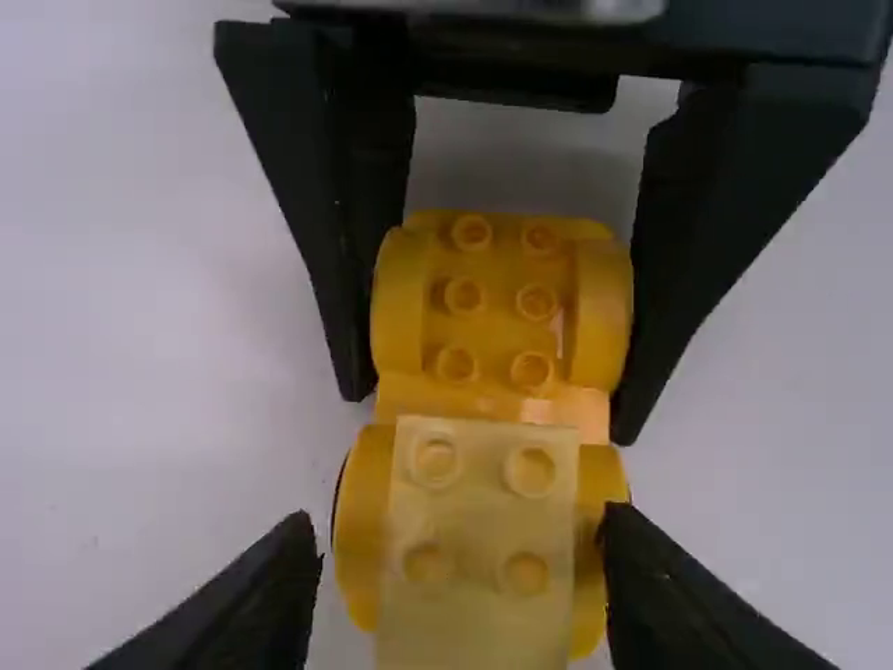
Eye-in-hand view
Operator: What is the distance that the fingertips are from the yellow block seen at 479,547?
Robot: I'd put it at 0.4 cm.
